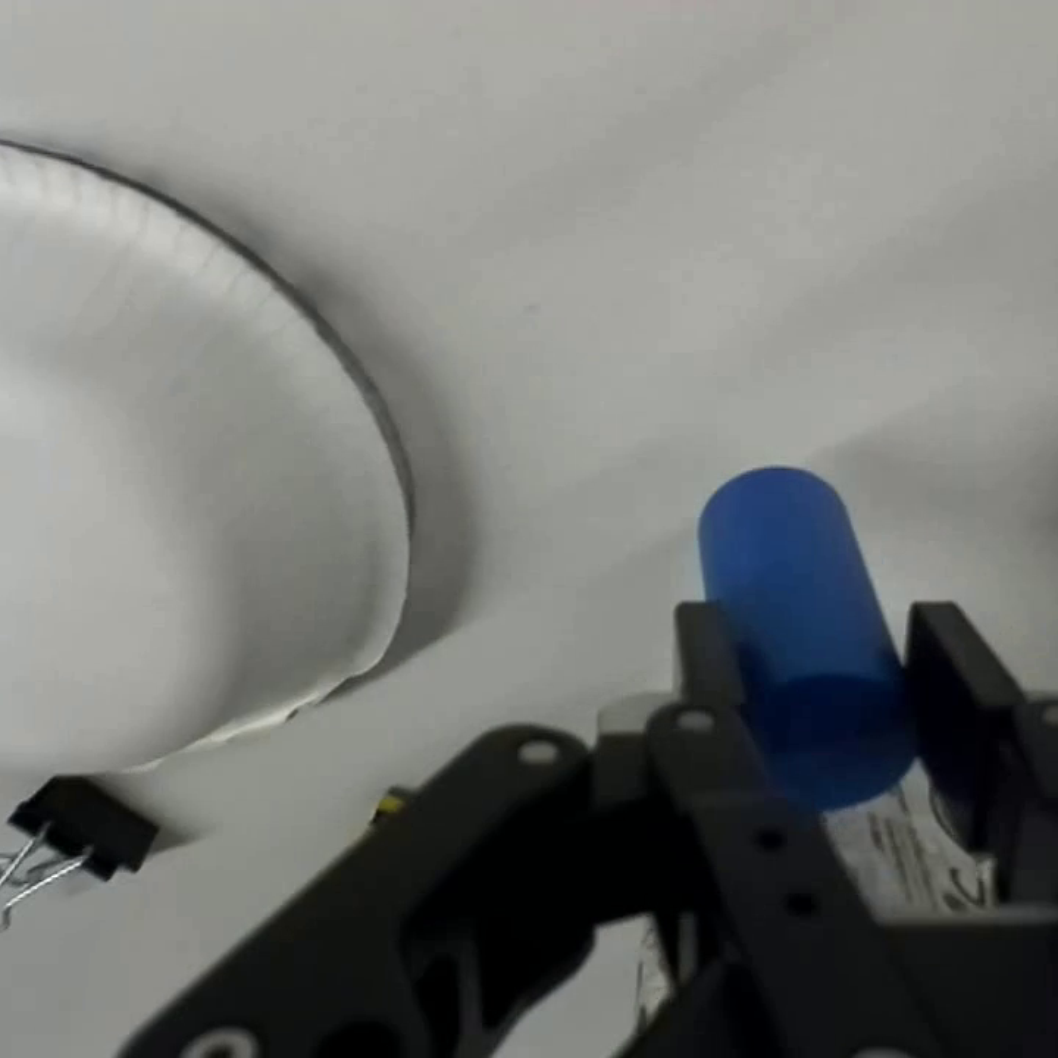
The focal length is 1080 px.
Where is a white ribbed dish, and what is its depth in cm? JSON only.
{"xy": [22, 456], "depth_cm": 18.8}
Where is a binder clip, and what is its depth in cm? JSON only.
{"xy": [87, 828], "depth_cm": 29.5}
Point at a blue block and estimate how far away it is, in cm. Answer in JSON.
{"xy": [800, 617], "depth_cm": 16.7}
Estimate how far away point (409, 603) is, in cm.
26.2
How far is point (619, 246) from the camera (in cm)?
21.0
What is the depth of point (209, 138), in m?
0.198
